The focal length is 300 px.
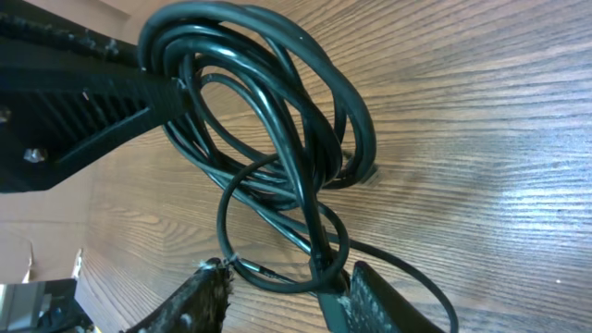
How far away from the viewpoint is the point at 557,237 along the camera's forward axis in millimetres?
173

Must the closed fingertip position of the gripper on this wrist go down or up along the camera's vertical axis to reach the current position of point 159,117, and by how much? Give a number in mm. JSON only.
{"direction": "up", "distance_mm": 54}

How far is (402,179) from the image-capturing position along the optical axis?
241 millimetres

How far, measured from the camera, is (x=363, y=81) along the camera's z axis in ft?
0.920

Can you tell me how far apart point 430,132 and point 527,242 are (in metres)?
0.096

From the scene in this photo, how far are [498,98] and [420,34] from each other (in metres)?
0.085

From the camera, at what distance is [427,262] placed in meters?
0.218

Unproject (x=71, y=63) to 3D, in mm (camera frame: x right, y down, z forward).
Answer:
(-76, -35, 102)

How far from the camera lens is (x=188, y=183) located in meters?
0.475

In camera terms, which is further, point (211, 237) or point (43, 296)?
point (43, 296)

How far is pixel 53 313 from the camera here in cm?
268.0

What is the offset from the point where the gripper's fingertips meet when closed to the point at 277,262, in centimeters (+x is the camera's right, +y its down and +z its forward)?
(-1.7, 6.9, 22.5)

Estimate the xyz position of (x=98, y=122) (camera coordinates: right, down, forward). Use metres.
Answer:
(-0.078, -0.017, 0.120)

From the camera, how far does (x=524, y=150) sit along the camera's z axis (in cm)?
18.9

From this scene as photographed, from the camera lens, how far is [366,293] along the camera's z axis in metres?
0.076

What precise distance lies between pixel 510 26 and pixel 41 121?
0.274 m

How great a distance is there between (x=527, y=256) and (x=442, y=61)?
0.149 m

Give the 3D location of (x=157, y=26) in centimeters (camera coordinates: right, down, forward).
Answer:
(-4.4, -4.5, 9.7)

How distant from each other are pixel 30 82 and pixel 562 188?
0.850 feet

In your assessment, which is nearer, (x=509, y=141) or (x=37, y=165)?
(x=37, y=165)

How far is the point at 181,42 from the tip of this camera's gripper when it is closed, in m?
0.084

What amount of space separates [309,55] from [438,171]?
0.175m

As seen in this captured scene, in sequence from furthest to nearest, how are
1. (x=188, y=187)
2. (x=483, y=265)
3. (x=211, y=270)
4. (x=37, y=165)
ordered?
(x=188, y=187)
(x=483, y=265)
(x=37, y=165)
(x=211, y=270)

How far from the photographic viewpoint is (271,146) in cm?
35.3

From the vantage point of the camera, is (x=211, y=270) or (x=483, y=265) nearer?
(x=211, y=270)

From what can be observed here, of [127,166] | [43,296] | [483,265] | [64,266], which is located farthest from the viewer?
[43,296]

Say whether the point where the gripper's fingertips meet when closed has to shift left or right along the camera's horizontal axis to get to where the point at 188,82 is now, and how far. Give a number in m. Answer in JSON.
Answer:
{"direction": "left", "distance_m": 0.040}
